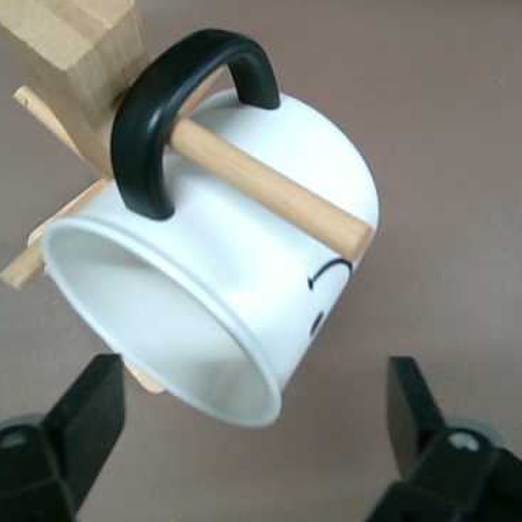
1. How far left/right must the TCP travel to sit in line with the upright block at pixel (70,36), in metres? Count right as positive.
-0.039
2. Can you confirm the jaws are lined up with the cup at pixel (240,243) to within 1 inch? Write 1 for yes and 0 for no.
0
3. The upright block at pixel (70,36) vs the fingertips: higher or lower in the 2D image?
higher
